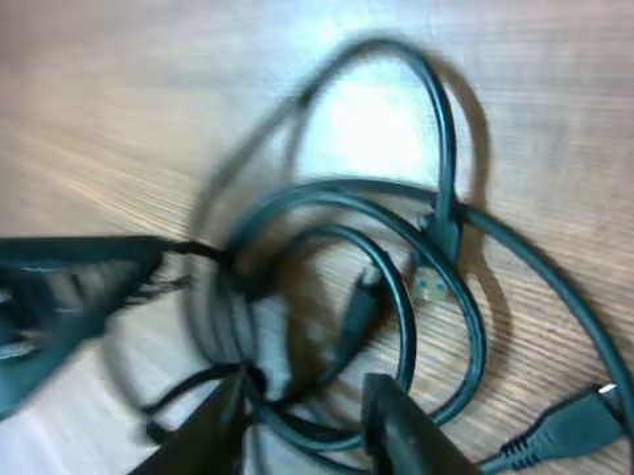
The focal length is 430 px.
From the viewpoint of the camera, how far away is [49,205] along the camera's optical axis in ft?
1.32

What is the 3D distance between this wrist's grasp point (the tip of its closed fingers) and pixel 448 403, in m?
0.08

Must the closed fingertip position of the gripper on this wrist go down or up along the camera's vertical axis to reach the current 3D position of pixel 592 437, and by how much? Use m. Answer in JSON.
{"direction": "down", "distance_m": 0.026}

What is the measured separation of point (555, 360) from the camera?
140mm

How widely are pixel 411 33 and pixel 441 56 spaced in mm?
17

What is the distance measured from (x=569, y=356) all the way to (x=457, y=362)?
0.124 feet

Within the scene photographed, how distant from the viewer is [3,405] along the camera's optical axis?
0.487 ft

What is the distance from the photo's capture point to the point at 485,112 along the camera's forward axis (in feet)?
0.50

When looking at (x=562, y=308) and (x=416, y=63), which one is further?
(x=416, y=63)

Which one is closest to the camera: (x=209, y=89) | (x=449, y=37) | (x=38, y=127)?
(x=449, y=37)

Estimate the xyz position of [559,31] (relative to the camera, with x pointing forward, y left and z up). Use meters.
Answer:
(0.137, -0.078, 0.066)

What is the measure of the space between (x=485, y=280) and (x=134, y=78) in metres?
0.27

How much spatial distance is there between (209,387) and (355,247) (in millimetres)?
135

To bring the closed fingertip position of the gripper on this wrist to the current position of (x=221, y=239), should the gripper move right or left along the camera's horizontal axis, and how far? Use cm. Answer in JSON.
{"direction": "left", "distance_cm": 5.3}

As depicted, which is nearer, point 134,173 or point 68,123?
point 134,173

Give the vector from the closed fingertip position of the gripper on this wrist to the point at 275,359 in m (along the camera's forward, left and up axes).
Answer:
(0.125, 0.020, -0.028)

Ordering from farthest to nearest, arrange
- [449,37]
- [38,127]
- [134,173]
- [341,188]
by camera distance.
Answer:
[38,127]
[134,173]
[341,188]
[449,37]

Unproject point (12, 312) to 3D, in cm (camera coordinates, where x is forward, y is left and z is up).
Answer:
(15.6, 11.3, -2.8)

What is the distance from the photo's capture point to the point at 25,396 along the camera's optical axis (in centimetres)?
15.3

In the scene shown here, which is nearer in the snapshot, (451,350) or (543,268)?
(543,268)

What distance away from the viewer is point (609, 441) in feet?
0.42

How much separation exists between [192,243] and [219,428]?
0.573 feet

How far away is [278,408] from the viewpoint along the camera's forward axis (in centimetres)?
21.4

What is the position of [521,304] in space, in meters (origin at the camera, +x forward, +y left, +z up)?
(0.147, -0.070, -0.023)

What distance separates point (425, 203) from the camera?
0.545ft

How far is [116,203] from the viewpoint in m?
0.32

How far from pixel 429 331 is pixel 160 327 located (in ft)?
0.63
